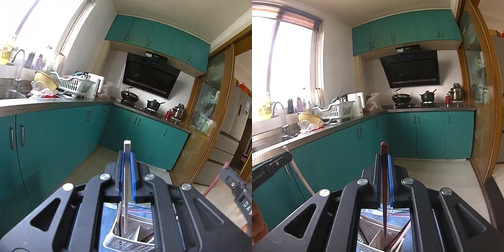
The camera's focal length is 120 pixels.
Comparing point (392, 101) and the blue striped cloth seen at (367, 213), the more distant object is point (392, 101).
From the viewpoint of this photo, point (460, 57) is 1.53 metres away.
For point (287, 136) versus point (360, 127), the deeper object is point (360, 127).
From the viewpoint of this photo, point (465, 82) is 1.59 metres away.
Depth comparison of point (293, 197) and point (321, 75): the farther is point (321, 75).
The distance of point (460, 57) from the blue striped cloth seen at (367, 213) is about 2.38 metres.
